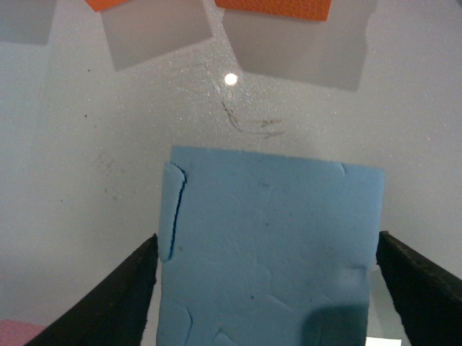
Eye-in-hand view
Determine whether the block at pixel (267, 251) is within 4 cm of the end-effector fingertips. yep
